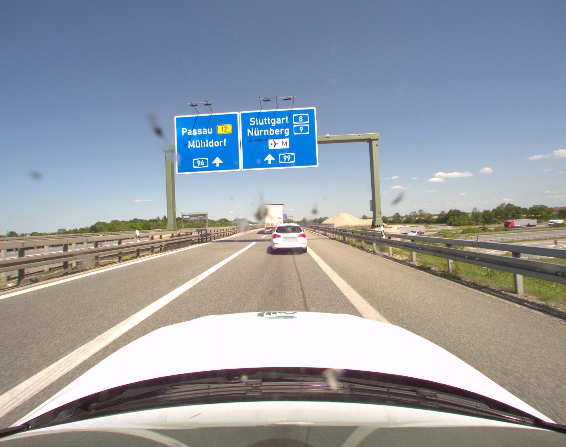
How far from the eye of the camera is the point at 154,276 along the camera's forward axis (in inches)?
272

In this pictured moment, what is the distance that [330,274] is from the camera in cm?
695

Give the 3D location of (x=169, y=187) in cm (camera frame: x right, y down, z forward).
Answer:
(-817, -254, 1693)

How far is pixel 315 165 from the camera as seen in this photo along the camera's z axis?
16.7 metres

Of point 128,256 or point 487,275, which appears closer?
point 487,275

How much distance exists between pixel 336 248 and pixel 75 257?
37.5 ft

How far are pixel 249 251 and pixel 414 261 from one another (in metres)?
7.52

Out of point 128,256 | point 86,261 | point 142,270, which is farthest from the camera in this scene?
point 128,256

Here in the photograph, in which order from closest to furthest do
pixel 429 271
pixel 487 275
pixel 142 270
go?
pixel 487 275, pixel 429 271, pixel 142 270

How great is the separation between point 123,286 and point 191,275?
1.72m

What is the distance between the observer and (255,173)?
16.8 meters

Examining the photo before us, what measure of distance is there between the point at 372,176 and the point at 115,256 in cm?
1581

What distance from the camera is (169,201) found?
16905 mm

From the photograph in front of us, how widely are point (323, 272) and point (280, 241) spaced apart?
381 cm

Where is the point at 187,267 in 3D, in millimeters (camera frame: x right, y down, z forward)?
(-3340, 1509, 8348)

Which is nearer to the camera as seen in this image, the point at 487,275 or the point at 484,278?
the point at 484,278

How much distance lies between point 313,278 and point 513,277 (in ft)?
13.8

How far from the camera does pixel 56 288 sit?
571cm

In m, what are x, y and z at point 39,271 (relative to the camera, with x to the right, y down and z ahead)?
(-10.11, 1.95, 9.65)

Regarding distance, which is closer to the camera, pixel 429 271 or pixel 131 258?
pixel 429 271

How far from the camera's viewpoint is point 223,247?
1561cm

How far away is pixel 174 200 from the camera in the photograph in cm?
1718

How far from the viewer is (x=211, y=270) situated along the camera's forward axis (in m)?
7.91
